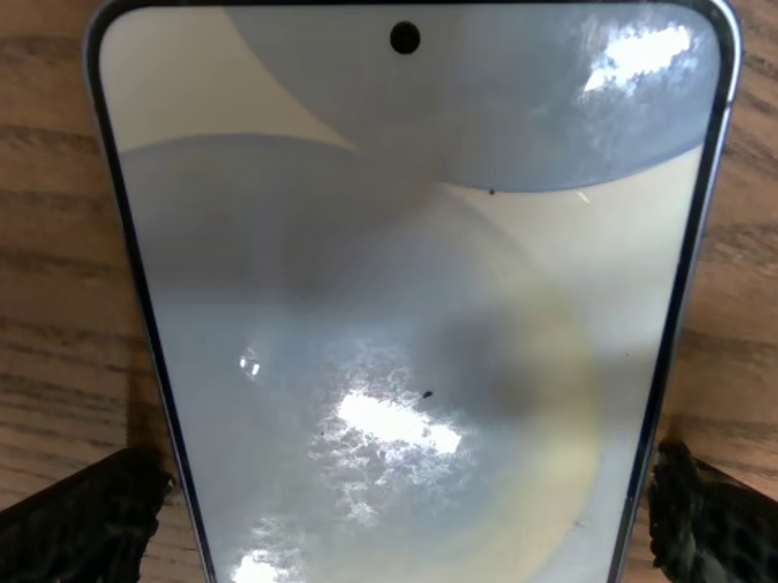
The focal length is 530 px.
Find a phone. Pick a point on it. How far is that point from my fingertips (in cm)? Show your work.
Where the fingertips would meet: at (406, 478), depth ≈ 9.5 cm
Phone: at (410, 292), depth ≈ 7.3 cm
Forward = object depth - fingertip depth = 7.3 - 9.5 = -2.2 cm
Right of the fingertips ≈ 0.1 cm
Down from the fingertips ≈ -3.4 cm
Total distance = √(forward² + right² + down²) = √((-2.2)² + 0.1² + (-3.4)²) = 4.1 cm
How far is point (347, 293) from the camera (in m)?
0.07
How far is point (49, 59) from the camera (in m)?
0.07
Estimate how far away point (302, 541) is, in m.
0.09
